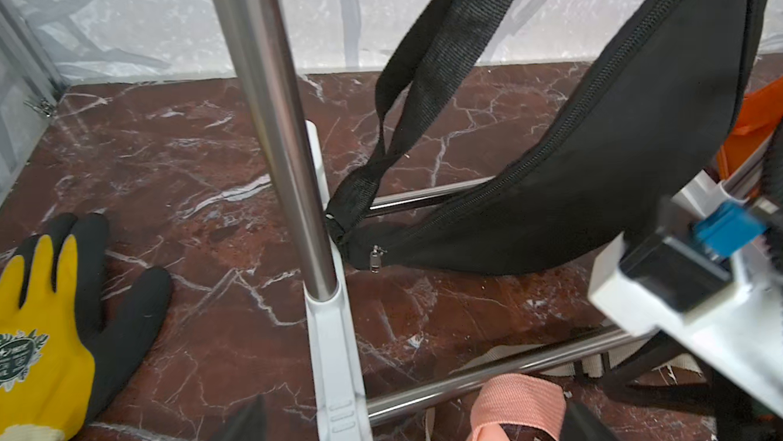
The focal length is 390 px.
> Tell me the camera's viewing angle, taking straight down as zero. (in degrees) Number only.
37
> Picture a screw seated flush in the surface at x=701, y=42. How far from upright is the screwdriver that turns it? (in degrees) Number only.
85
